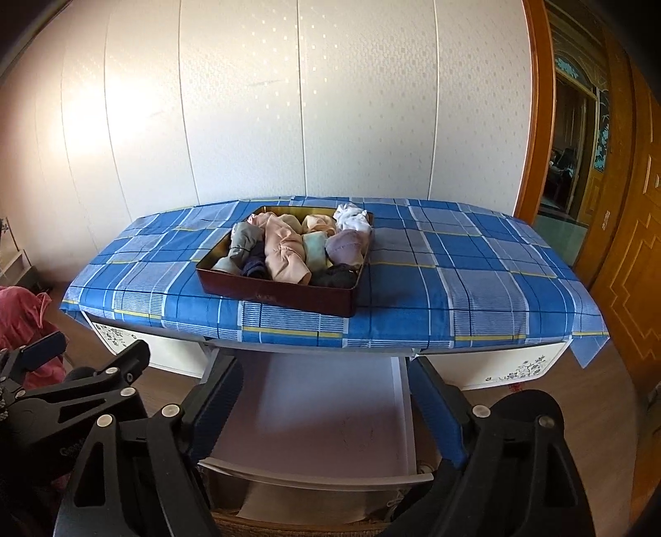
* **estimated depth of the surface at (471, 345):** 36 cm
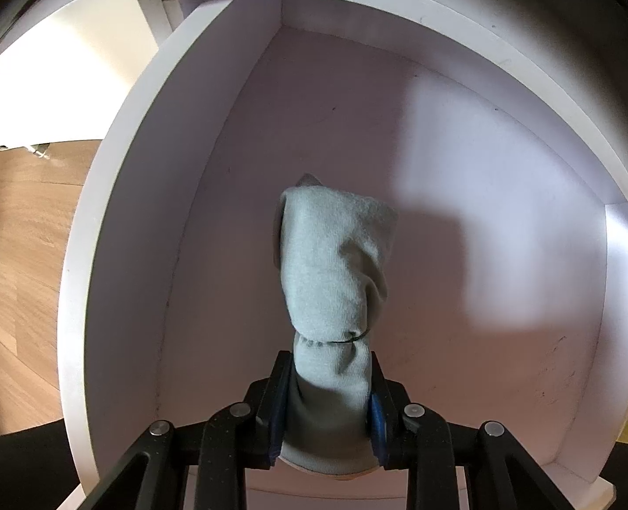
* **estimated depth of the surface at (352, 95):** 13 cm
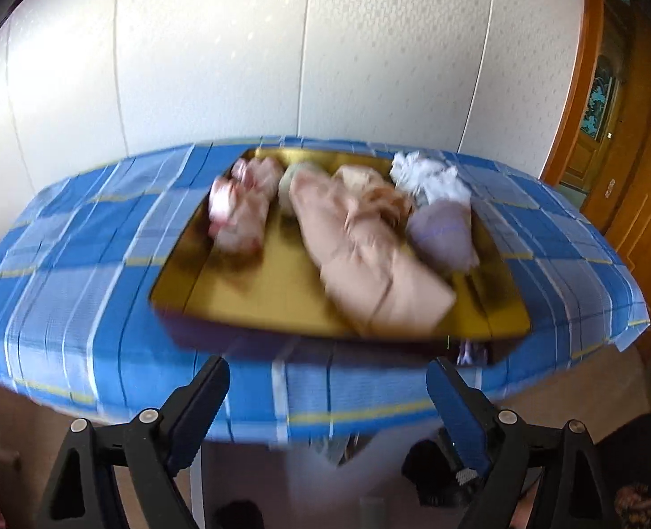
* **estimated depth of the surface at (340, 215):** 22 cm
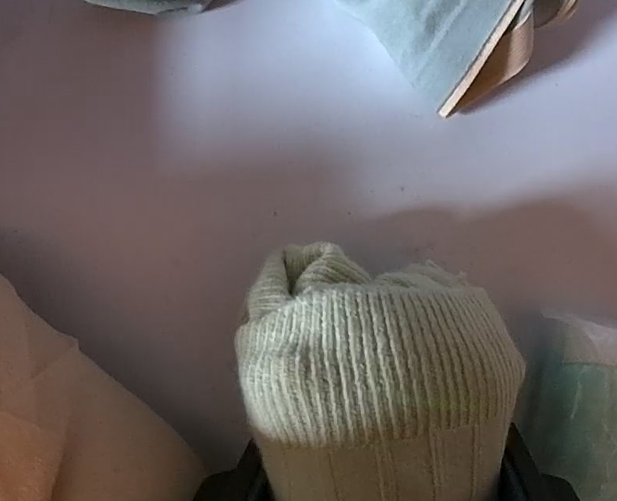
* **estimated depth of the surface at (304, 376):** 8 cm
